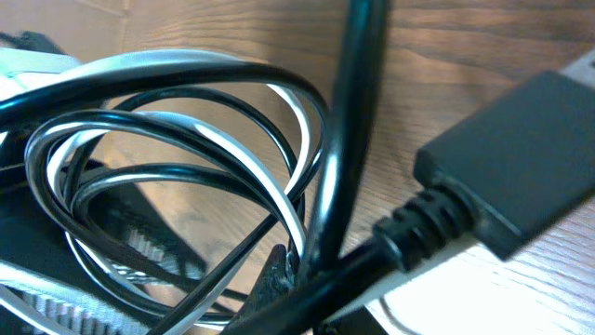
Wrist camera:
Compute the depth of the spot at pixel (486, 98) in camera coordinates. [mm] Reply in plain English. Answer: From the viewpoint of this photo, the spot at pixel (486, 98) is 158 millimetres away.
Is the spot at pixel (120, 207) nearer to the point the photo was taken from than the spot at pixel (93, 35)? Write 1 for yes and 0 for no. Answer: 1
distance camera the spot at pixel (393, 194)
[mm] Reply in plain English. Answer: The image puts the spot at pixel (393, 194) at a depth of 194 millimetres.
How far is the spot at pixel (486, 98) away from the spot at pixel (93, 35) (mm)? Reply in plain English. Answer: Going straight from the spot at pixel (486, 98) to the spot at pixel (93, 35) covers 869 millimetres.
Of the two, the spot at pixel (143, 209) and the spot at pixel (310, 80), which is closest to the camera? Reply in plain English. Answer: Measured from the camera, the closer of the spot at pixel (143, 209) and the spot at pixel (310, 80) is the spot at pixel (143, 209).
